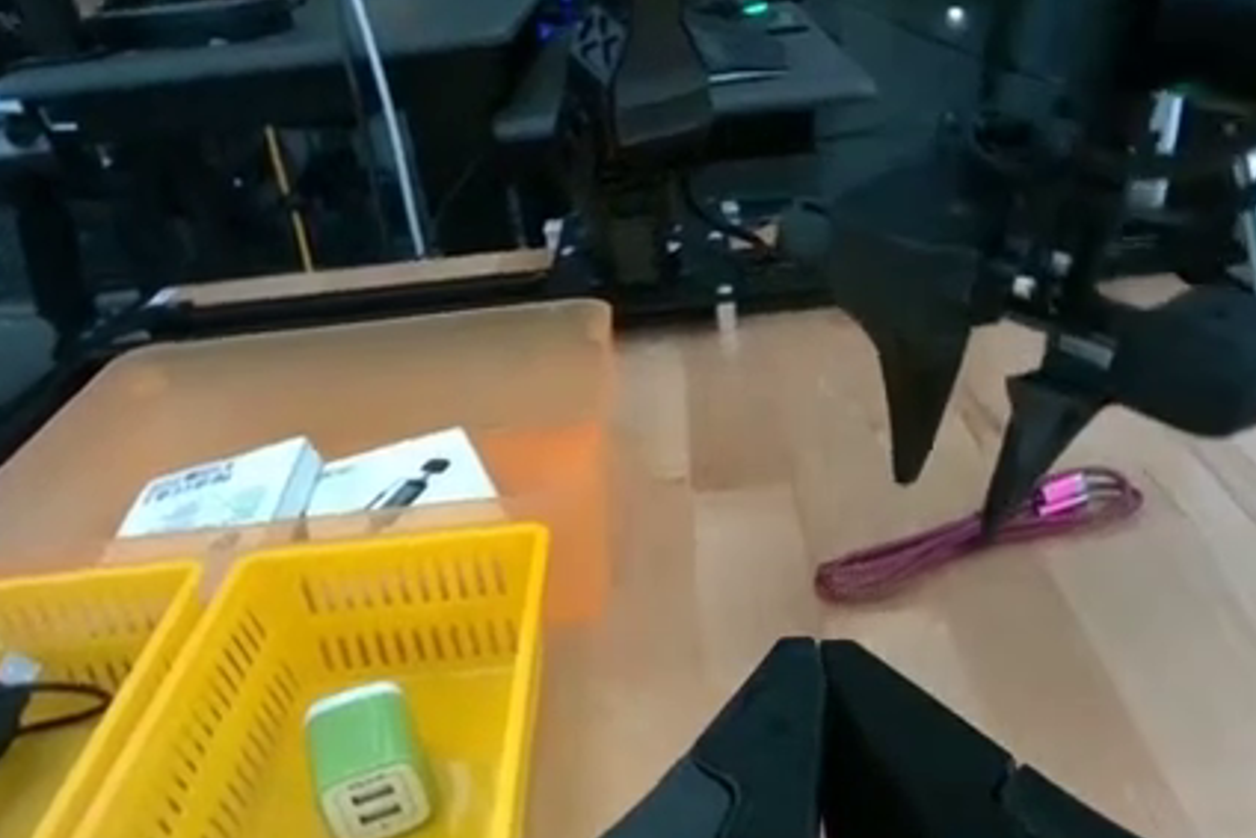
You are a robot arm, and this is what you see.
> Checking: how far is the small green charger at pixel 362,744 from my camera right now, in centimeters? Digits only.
28.6
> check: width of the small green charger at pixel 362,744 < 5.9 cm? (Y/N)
Y
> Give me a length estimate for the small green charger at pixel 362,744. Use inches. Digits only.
1.9
